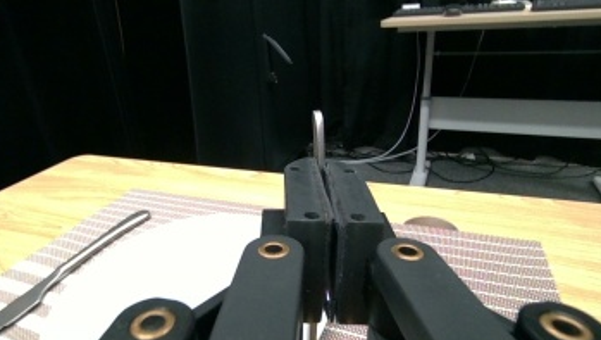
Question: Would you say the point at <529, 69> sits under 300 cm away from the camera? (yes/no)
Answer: Yes.

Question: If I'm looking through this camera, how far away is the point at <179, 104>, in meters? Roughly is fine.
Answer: 1.39 m.

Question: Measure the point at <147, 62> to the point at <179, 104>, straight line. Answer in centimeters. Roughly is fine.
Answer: 19 cm.

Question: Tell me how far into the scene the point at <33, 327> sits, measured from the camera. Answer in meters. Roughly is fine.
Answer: 0.27 m.

